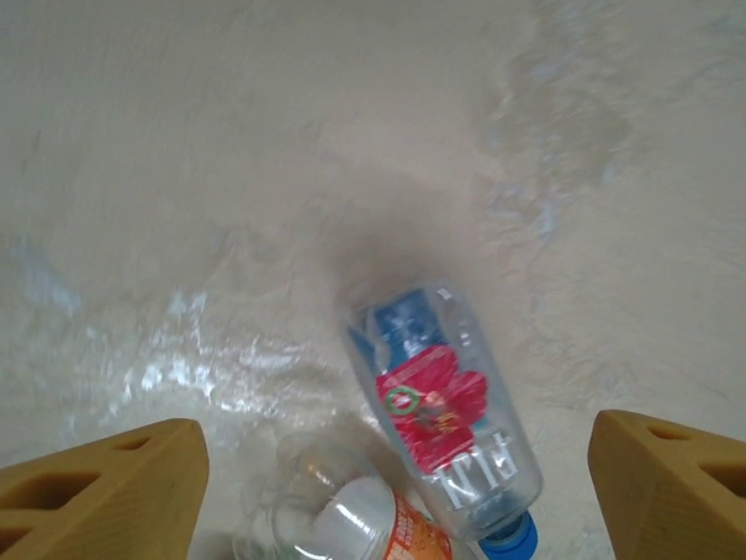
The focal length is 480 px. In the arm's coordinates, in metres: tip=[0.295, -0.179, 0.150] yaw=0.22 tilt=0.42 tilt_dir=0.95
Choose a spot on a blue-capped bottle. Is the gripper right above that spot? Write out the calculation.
Blue-capped bottle: at (446, 427)
Spot straight below the gripper: (301, 286)
Error right in the image ≈ 0.047 m
Error up in the image ≈ -0.046 m
Image right, in the arm's axes = (cos(yaw), sin(yaw)) = (cos(0.22), sin(0.22)) = (0.976, 0.218)
Image up, in the arm's axes = (-sin(yaw), cos(yaw)) = (-0.218, 0.976)
Move = error right · image right + error up · image up = 0.047 · (0.976, 0.218) + (-0.046) · (-0.218, 0.976) = (0.056, -0.035) m
New position = tip + move = (0.295, -0.179) + (0.056, -0.035) = (0.351, -0.214) m
Distance to move = √(0.056² + (-0.035)²) = 0.066 m
Lined up (within 0.02 m)? 0.066 ≥ 0.02, so no
